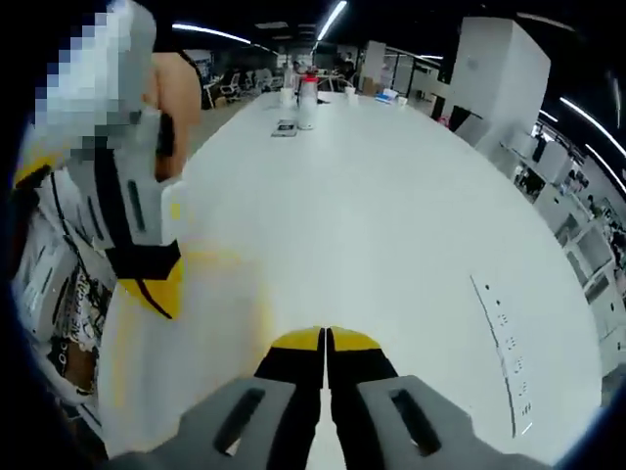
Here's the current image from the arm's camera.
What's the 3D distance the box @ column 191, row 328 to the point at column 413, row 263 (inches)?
~11.6 inches
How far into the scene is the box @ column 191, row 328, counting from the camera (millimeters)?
The box @ column 191, row 328 sits about 178 millimeters away.
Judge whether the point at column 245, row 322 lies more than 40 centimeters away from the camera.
No.
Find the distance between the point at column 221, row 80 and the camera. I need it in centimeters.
The depth is 342.7 centimeters.
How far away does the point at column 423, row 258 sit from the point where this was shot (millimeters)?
Estimated at 279 millimeters.
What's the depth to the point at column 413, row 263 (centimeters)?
Around 27.1 centimeters.
